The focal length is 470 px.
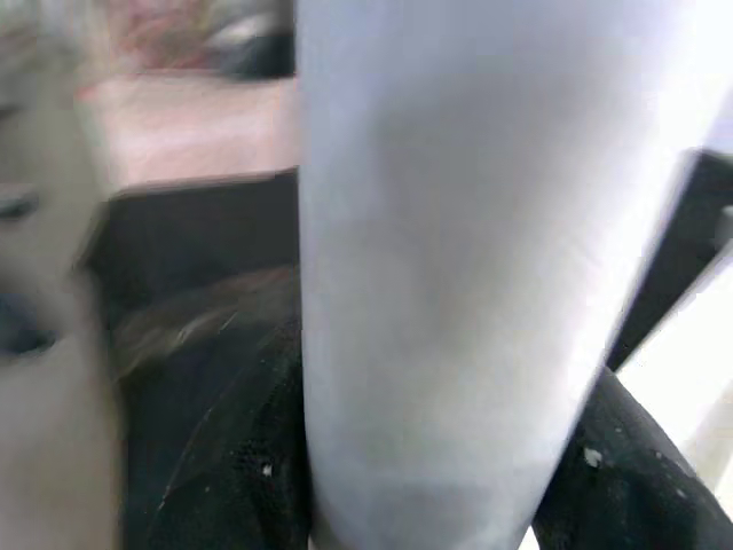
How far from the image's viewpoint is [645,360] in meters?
0.295

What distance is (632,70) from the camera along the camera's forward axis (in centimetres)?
4.3

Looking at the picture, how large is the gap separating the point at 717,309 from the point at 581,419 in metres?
0.374

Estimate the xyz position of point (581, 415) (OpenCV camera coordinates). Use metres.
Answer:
(0.029, 0.019, 0.062)

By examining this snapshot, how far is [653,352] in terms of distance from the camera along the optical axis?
303 millimetres

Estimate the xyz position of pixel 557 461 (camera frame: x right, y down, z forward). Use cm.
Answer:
(2.6, 2.6, 6.3)

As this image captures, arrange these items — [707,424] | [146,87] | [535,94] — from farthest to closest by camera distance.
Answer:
[146,87]
[707,424]
[535,94]

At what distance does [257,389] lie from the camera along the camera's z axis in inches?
2.66

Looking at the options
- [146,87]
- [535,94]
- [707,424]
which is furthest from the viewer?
[146,87]

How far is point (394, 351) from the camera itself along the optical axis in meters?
0.053

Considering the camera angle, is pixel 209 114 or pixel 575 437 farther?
pixel 209 114

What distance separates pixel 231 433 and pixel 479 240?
4.1 cm

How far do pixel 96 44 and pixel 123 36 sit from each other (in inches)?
1.74

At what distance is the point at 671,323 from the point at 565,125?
0.351 metres

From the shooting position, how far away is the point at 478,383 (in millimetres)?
52

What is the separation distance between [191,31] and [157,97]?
0.418 ft

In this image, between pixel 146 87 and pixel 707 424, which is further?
pixel 146 87

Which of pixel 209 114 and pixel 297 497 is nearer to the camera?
pixel 297 497

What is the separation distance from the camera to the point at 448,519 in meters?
0.059

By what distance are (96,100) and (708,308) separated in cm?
88.5

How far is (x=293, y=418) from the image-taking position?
2.52 inches

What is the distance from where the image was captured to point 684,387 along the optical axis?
278 mm

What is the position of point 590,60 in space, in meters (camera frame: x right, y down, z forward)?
(0.021, -0.020, 0.043)
